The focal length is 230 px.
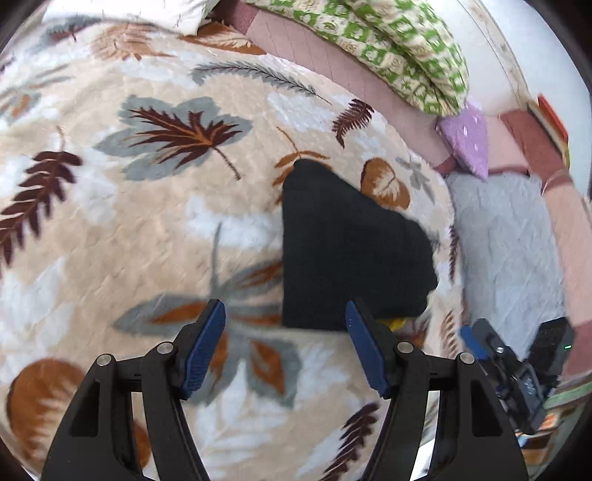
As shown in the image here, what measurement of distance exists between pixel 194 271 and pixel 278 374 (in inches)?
4.25

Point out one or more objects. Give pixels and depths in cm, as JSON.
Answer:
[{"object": "leaf-print blanket", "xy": [147, 229], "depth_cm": 14.9}]

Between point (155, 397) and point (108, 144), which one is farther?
point (108, 144)

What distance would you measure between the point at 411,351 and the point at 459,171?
2.324ft

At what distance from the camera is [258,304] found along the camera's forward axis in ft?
0.59

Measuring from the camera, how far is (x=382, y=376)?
0.06 metres

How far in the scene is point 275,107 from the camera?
0.27 m

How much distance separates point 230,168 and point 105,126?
0.455ft

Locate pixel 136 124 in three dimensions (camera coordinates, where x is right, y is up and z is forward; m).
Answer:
(-0.144, 0.115, 0.164)

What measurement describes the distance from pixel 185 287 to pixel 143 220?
0.06 m

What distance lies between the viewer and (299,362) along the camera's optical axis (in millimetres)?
180

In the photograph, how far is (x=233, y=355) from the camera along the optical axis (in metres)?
0.15

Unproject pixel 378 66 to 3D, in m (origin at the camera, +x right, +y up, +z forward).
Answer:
(0.174, 0.329, 0.304)

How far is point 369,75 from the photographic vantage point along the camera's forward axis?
14.14 inches

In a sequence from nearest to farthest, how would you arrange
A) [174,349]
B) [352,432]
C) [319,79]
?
[174,349] < [352,432] < [319,79]

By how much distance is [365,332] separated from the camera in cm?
8.8

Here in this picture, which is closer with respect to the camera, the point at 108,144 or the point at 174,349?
the point at 174,349

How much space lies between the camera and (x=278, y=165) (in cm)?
24.0
